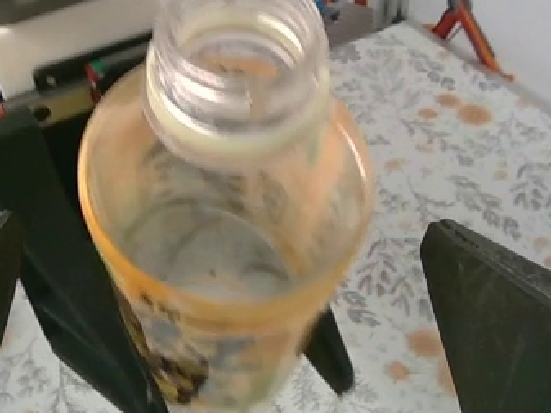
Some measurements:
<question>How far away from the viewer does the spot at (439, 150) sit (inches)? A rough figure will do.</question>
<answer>Its depth is about 30 inches.</answer>
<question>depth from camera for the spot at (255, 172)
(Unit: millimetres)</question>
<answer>114 millimetres, roughly.</answer>
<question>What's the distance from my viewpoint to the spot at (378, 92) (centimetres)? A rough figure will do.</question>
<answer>It's roughly 85 centimetres from the lens.</answer>
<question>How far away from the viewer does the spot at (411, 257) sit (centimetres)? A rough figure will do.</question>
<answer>66 centimetres.</answer>
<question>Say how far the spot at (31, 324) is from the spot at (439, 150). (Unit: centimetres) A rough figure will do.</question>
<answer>Straight line: 49 centimetres.</answer>
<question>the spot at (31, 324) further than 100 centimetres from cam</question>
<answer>Nope.</answer>
